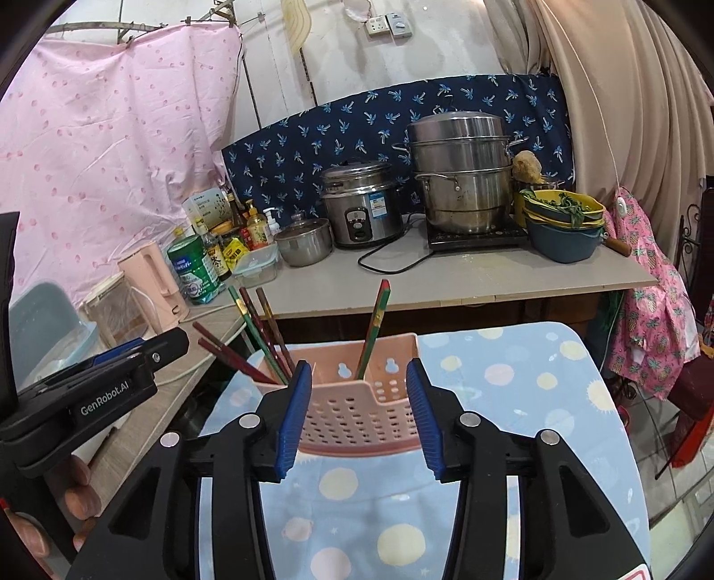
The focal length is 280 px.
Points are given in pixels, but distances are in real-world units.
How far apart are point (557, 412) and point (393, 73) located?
3.909 ft

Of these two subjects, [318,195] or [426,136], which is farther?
[318,195]

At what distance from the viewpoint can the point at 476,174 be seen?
1.881 ft

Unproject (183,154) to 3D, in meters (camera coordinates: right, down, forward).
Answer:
(-0.678, -0.564, 0.801)

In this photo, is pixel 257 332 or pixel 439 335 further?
pixel 439 335

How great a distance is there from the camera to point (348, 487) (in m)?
0.29

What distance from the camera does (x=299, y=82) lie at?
0.89 metres

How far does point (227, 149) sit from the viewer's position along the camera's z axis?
1005 millimetres

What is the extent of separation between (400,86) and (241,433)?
42.36 inches

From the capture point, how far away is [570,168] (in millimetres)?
673

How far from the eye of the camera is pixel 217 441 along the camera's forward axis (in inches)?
2.61

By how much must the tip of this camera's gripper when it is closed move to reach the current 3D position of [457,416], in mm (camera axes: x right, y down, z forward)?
(30, 0, -52)

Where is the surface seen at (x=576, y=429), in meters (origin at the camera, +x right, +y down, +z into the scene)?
(0.288, 0.171, 0.249)

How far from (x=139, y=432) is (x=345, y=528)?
385 mm

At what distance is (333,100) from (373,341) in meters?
1.09

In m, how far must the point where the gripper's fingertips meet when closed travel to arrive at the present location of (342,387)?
0.14

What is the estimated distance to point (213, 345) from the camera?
25.5 centimetres

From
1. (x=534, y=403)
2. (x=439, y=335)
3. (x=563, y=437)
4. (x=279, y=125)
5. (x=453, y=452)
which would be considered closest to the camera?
(x=453, y=452)

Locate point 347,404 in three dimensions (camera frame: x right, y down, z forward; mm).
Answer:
(-12, 108, 272)

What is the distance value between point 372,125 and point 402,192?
0.944 ft

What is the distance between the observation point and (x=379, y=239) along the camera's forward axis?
835 mm

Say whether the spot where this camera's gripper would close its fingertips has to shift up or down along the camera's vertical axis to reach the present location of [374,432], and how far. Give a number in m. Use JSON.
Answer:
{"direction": "down", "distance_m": 0.119}

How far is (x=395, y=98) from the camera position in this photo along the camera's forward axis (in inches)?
31.22

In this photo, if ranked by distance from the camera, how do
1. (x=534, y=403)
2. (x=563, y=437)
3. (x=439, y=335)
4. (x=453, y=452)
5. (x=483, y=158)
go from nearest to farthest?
(x=453, y=452) → (x=563, y=437) → (x=534, y=403) → (x=439, y=335) → (x=483, y=158)

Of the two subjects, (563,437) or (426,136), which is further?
(426,136)

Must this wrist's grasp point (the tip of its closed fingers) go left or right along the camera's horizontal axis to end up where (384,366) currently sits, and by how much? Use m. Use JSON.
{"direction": "right", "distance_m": 0.029}

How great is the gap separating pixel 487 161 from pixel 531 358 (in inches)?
18.53
